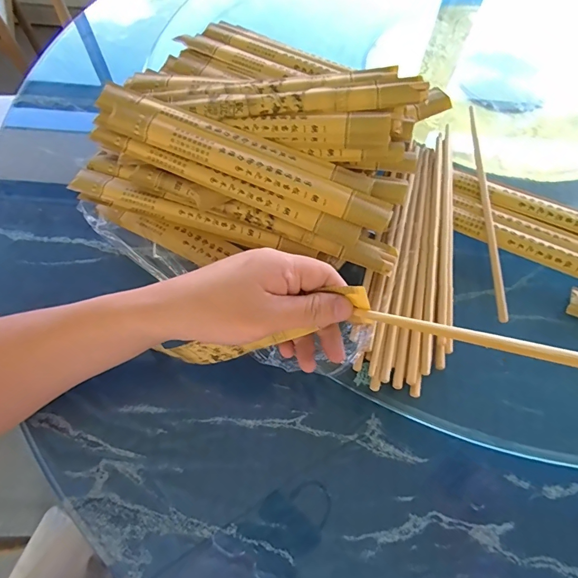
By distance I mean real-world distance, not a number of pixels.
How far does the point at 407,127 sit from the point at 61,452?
417 millimetres

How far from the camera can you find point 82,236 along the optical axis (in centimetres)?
43.2

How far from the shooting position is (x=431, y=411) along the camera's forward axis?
0.321 metres

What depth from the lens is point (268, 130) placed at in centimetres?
35.6

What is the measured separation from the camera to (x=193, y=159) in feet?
1.148

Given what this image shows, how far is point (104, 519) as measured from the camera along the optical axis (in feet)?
1.008

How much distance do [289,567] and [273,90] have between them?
404 millimetres

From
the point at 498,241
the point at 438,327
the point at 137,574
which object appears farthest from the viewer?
the point at 498,241

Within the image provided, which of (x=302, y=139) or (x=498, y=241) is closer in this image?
(x=302, y=139)

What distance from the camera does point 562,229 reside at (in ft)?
1.297

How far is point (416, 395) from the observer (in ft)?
1.040

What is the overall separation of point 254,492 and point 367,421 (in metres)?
0.114

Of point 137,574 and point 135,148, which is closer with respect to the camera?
point 137,574

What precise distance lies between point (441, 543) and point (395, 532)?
1.38 inches

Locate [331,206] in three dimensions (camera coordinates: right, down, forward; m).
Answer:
(0.037, -0.072, 0.344)

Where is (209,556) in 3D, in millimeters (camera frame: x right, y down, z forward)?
(-62, 206, 298)

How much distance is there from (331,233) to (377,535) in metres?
0.246

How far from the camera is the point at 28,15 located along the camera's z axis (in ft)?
5.175

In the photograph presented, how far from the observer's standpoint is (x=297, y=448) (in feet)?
1.094

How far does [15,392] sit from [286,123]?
1.028 ft

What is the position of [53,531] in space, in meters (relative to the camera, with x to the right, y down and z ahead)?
(-0.326, 0.335, 0.529)

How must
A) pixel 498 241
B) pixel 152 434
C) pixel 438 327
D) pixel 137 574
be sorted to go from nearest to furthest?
1. pixel 438 327
2. pixel 137 574
3. pixel 152 434
4. pixel 498 241

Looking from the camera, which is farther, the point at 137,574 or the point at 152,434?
the point at 152,434
